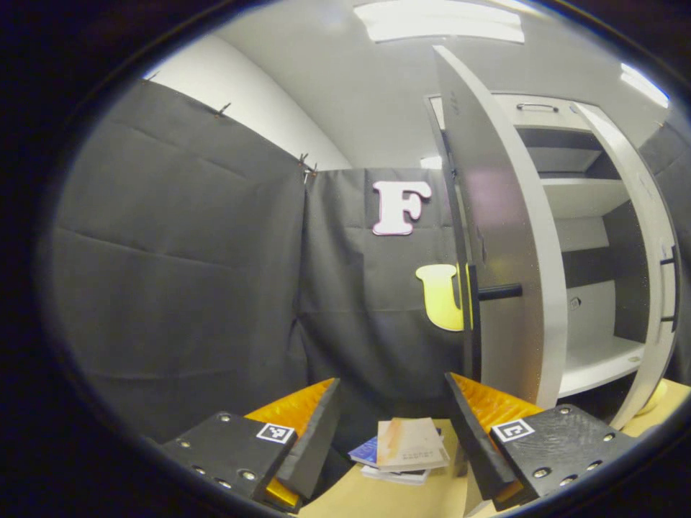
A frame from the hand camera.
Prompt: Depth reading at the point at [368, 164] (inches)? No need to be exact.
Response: 125

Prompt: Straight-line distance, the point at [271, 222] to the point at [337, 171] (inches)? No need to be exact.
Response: 21

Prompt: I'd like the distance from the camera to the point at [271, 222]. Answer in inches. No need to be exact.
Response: 37

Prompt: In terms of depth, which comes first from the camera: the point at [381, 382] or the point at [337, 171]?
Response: point at [381, 382]

